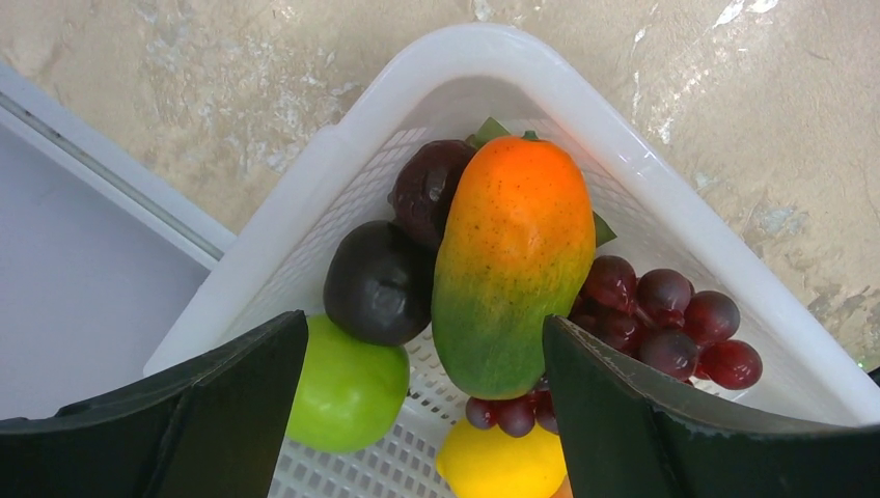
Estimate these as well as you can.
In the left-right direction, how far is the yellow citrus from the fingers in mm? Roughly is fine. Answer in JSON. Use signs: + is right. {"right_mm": 36}
